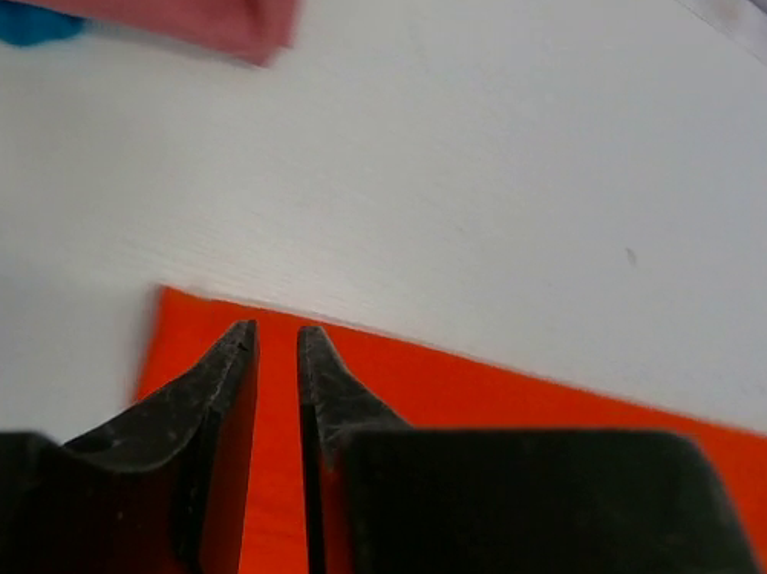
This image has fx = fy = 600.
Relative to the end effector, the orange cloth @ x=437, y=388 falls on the right.
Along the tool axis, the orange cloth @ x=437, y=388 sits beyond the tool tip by 8 cm.
